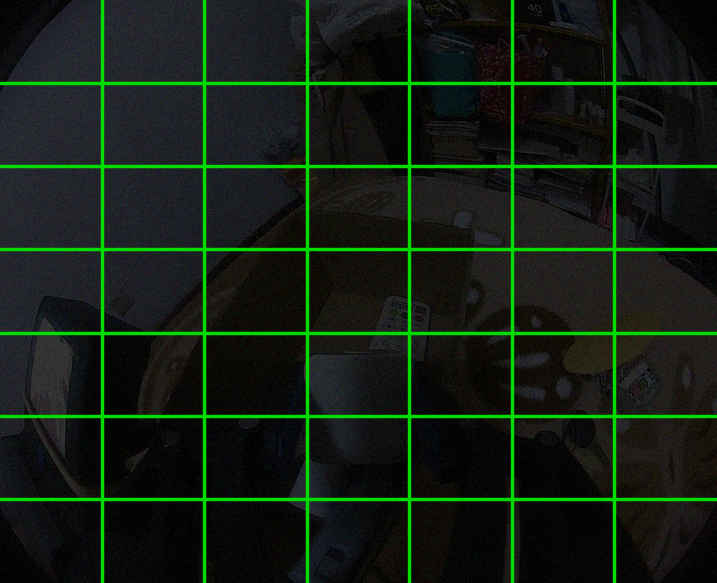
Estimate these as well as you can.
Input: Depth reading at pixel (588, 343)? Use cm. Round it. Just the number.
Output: 18
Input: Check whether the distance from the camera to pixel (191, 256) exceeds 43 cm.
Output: yes
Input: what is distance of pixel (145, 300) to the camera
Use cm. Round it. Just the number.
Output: 90
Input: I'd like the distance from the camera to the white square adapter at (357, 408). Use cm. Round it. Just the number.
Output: 11
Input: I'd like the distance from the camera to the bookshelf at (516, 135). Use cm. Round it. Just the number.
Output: 75
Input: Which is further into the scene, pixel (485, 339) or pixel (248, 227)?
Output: pixel (248, 227)
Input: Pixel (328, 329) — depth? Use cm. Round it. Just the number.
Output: 27
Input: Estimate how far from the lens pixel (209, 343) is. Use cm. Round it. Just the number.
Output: 16
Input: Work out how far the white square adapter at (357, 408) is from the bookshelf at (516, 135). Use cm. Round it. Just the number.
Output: 107
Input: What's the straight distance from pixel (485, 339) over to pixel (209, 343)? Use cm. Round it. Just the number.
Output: 22
